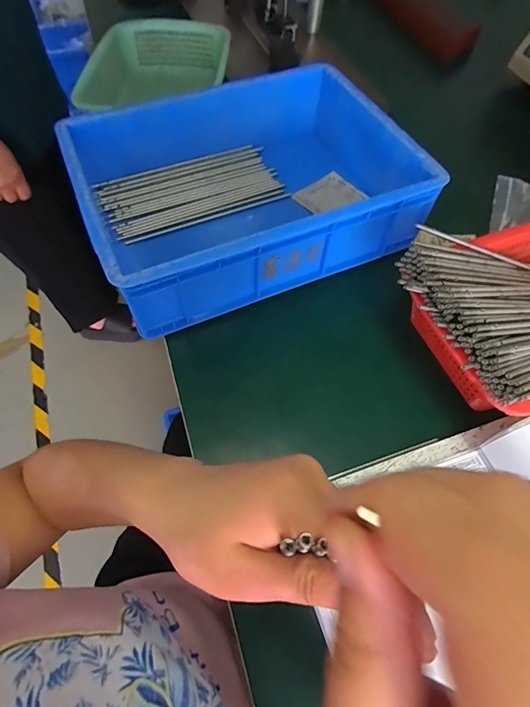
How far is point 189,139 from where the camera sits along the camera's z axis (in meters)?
0.574

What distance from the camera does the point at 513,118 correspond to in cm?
81.2

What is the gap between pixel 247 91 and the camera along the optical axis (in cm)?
55.7

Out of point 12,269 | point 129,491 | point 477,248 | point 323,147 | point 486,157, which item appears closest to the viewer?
point 129,491

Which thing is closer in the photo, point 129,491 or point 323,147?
point 129,491

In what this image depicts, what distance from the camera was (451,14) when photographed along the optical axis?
40.24 inches

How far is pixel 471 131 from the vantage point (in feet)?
2.800

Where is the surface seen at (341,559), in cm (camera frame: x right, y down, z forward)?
(1.7, 4.5, 8.5)

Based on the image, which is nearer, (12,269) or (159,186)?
(159,186)

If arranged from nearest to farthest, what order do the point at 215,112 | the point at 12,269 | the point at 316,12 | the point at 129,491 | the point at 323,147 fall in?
the point at 129,491
the point at 215,112
the point at 323,147
the point at 316,12
the point at 12,269

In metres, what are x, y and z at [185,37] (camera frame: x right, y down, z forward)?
(-0.142, -0.566, 0.702)

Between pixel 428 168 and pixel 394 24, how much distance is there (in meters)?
0.900

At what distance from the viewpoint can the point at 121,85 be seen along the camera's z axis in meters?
0.680

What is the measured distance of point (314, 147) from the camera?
64.6 centimetres

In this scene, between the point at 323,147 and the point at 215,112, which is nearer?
the point at 215,112

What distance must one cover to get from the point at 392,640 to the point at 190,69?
35.05 inches

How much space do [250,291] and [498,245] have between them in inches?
11.56

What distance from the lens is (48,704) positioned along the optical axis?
194 millimetres

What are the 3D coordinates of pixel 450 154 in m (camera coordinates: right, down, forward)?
(0.424, -0.456, 0.894)

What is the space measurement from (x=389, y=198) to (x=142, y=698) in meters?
0.483

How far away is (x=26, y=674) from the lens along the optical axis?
0.648 feet

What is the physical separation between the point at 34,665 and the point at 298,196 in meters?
0.580

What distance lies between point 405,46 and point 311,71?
31.22 inches
